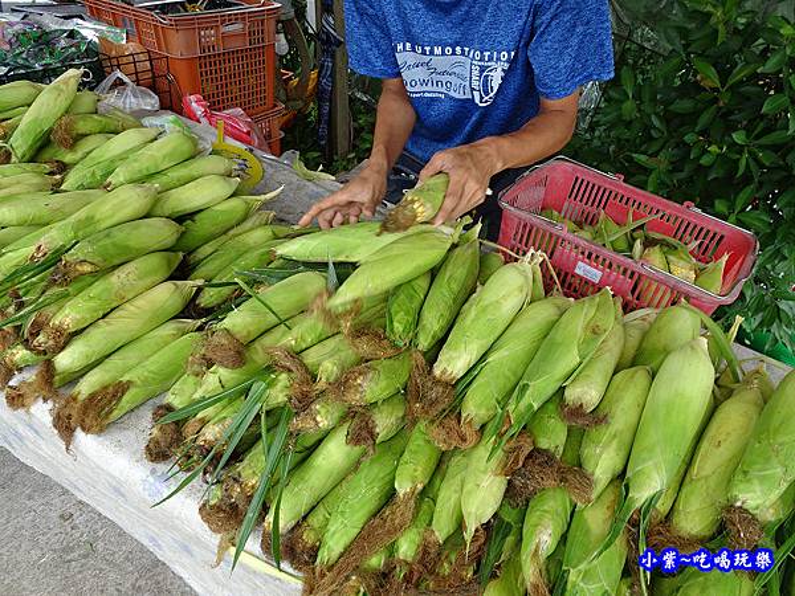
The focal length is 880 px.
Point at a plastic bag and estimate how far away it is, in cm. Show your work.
Location: (126, 94)
Opposite edges: (97, 86), (159, 105)
Size in the image = sqrt((159 - 97)^2 + (105 - 86)^2) = 65 px
Physical size ≈ 15.4 cm
Depth = focal length * physical size / size in the image = 880 * 15.4 / 65 = 208.5 cm
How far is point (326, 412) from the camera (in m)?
1.063
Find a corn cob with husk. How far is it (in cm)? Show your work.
Location: (667, 428)
Opposite edges: (606, 547), (701, 338)
Size in the image = sqrt((701 - 606)^2 + (547 - 338)^2) = 230 px
Physical size ≈ 26.2 cm
Depth = focal length * physical size / size in the image = 880 * 26.2 / 230 = 100.2 cm
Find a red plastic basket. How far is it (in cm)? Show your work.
Location: (606, 264)
Opposite edges: (500, 200), (749, 274)
Size in the image = sqrt((749 - 500)^2 + (274 - 200)^2) = 260 px
Physical size ≈ 41.2 cm
Depth = focal length * physical size / size in the image = 880 * 41.2 / 260 = 139.4 cm
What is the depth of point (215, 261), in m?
1.413
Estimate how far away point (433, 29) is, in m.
1.522
